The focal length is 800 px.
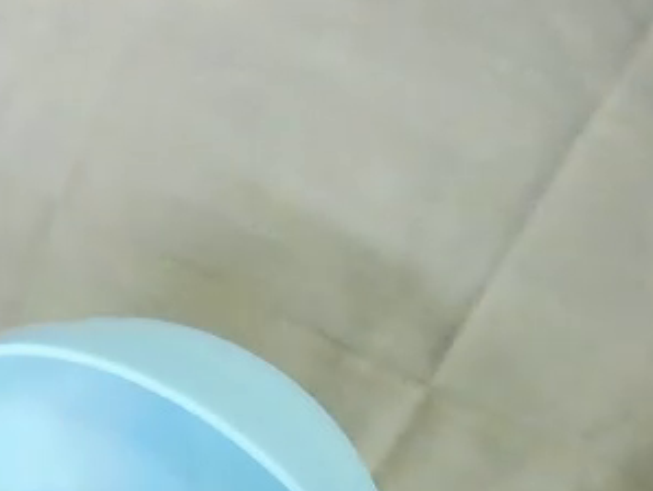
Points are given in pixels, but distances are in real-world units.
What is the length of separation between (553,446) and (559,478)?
0.41 inches

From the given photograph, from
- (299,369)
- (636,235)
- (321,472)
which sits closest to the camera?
(321,472)

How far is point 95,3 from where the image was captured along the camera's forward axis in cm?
17.9

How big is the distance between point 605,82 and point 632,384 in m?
0.072

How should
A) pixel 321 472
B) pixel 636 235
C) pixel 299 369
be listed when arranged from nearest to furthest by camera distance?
1. pixel 321 472
2. pixel 636 235
3. pixel 299 369

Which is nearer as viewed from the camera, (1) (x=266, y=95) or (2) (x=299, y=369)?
(1) (x=266, y=95)

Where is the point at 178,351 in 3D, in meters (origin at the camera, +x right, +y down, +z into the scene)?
(-0.022, 0.016, 0.118)

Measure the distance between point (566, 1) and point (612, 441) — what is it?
106 mm

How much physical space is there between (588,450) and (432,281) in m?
0.060

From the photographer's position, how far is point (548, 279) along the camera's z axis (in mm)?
176

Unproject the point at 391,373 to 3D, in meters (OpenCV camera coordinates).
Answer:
(0.016, 0.031, 0.192)

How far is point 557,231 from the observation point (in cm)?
17.2

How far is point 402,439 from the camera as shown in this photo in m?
0.197

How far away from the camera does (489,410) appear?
0.625 ft

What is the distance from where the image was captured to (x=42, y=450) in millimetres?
154

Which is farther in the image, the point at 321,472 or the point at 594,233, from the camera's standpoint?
the point at 594,233

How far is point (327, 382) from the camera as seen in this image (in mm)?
198

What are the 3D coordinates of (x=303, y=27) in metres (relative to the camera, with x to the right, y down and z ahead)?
(-0.005, -0.048, 0.172)

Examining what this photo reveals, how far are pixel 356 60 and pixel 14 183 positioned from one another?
9.7 centimetres

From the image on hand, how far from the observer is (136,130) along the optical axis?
0.187 m

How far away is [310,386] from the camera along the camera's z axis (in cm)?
19.9

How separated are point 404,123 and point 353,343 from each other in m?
0.055
